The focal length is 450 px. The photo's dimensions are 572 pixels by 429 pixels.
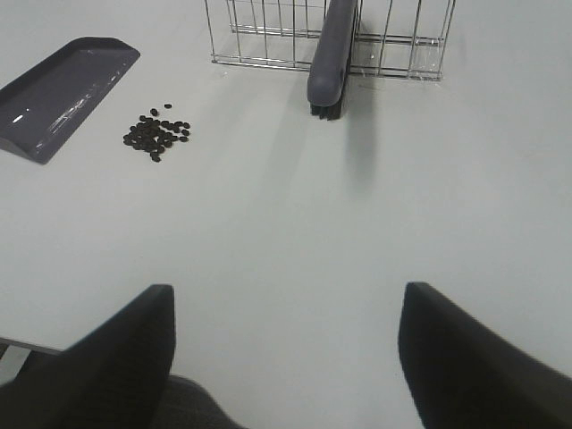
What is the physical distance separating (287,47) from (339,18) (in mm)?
176

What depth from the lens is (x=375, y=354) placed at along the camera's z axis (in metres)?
0.35

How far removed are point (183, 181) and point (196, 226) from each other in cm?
6.2

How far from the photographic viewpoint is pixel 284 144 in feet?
1.64

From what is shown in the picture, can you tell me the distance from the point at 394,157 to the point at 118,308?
310 mm

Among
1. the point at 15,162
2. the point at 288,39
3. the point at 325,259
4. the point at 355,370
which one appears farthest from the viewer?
the point at 288,39

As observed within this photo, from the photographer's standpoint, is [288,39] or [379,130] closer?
[379,130]

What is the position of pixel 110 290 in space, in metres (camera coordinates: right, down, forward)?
(-0.153, 0.080, 0.392)

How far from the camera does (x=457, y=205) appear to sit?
1.438 ft

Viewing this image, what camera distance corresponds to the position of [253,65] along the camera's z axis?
59.8cm

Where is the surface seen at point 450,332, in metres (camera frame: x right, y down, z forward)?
(0.033, 0.027, 0.091)

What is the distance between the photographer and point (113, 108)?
549 millimetres

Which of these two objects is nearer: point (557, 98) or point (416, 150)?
point (416, 150)

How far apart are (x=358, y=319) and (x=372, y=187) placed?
145 mm

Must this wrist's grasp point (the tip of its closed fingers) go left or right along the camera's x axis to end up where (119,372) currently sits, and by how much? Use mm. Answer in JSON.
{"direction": "left", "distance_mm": 31}

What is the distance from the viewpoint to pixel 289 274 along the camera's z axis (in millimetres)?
395

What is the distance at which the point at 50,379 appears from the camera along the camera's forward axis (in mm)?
73

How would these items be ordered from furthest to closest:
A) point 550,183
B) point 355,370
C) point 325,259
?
point 550,183 > point 325,259 > point 355,370

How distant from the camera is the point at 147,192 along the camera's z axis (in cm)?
46.2

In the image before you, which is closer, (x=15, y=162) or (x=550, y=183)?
(x=550, y=183)

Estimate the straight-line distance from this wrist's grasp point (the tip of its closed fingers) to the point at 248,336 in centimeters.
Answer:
25.6

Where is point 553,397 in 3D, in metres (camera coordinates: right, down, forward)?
(0.040, 0.030, 0.068)

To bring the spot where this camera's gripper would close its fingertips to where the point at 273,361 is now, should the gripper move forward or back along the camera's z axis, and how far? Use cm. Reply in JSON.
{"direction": "forward", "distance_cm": 22.7}

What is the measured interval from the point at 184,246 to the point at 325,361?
6.54 inches

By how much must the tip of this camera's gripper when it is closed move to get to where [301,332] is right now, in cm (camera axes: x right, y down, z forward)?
(1.2, 7.7, 24.1)

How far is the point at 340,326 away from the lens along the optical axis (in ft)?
1.19

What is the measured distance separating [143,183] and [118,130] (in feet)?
0.32
